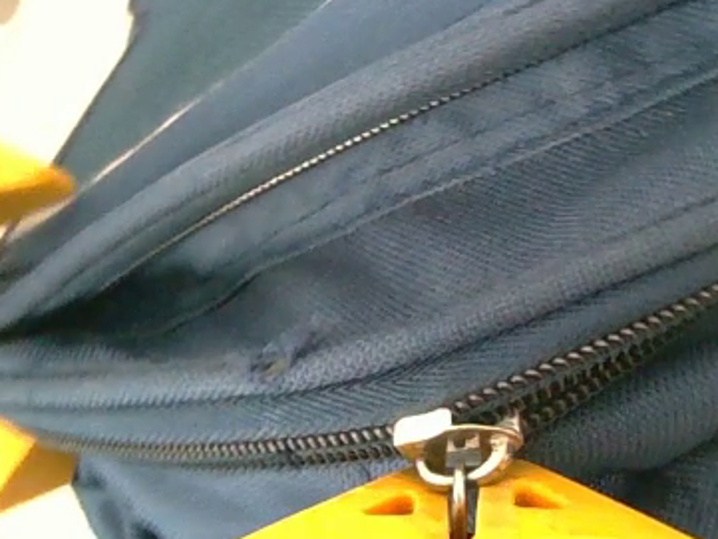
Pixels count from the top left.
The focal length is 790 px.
I'd like the distance from the camera to the spot at pixel (597, 48). Answer: ~8.3cm.
What is the distance between the camera and the spot at pixel (388, 297)? Answer: ~8.9cm.
How far away does the spot at pixel (394, 160) sit from the point where this was shot? Answer: ~8.9cm.
Please report the distance between the lens and the spot at pixel (504, 154). Answer: ~8.3cm.
Say the depth of the spot at pixel (235, 448). Answer: ~9.5cm.
